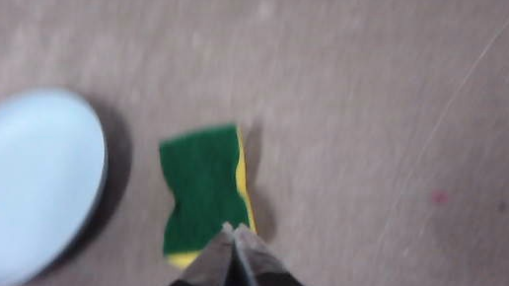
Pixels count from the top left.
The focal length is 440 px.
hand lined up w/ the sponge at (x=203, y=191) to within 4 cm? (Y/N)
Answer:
N
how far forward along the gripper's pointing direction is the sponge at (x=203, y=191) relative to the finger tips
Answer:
roughly 17.9 cm
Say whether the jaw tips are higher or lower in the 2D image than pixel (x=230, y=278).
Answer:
higher
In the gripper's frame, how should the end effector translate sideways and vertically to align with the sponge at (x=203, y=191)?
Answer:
2.2 cm to the left, 7.2 cm down
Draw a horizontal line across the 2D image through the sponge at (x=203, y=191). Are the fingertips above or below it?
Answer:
below
